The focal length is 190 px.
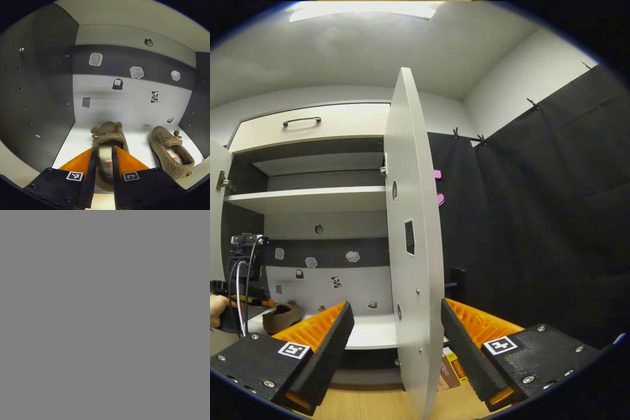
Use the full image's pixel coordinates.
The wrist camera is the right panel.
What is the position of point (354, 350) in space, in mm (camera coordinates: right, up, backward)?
(-154, -424, -336)

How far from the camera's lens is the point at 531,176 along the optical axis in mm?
834

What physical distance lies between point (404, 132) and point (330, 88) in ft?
8.039

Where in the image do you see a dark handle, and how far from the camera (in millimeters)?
(317, 119), 424 millimeters

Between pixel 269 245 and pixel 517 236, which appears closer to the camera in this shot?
pixel 269 245

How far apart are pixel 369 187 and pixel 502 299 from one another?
95.2 centimetres

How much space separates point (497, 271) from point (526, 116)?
1.026 meters

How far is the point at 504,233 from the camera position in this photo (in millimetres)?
973

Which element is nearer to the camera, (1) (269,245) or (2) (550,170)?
(1) (269,245)

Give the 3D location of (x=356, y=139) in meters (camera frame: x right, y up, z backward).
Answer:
(-0.169, 0.226, -0.465)

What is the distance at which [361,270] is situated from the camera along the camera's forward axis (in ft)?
2.069

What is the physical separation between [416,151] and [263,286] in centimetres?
74.9

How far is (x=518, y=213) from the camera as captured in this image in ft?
2.945

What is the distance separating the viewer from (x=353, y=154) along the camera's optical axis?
1.831 ft

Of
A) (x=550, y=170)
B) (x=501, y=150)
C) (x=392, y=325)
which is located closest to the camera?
(x=392, y=325)

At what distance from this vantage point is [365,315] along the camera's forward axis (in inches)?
22.27

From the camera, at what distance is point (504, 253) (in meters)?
0.941

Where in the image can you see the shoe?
(284, 316)

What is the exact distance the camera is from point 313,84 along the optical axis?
62.88 inches
